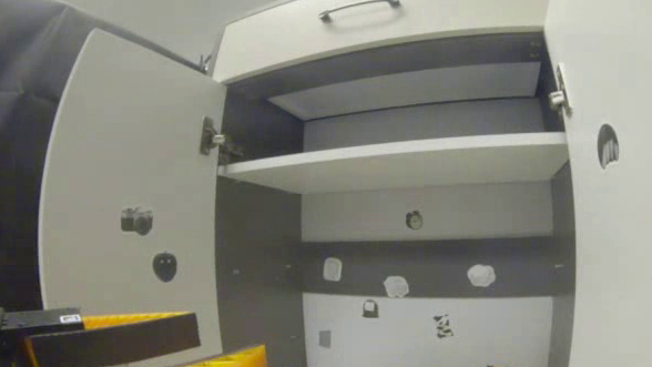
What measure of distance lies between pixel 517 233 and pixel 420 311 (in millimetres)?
204

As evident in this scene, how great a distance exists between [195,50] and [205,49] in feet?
0.056

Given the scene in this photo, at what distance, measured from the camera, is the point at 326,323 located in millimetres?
542

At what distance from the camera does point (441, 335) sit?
0.473 metres

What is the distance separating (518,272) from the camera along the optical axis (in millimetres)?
453

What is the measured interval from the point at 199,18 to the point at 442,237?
1.818 feet

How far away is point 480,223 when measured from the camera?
1.605ft

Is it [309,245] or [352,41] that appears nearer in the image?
[352,41]

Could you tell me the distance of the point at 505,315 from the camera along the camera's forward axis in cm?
44.8

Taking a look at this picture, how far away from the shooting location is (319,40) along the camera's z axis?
1.383ft

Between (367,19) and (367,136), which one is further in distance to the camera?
(367,136)

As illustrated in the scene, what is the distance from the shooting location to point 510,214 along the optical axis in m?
0.474

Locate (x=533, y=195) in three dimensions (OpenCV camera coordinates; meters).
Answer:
(0.310, 0.013, 0.463)

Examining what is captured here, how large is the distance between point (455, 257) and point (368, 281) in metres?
0.143

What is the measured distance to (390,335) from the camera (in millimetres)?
502

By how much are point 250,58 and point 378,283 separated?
425 mm

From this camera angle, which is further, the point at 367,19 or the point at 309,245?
the point at 309,245

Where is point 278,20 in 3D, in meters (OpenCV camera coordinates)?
(-0.077, -0.264, 0.453)

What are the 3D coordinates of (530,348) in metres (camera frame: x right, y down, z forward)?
(0.310, 0.286, 0.419)

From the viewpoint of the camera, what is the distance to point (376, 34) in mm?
391

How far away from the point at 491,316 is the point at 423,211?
0.217 meters
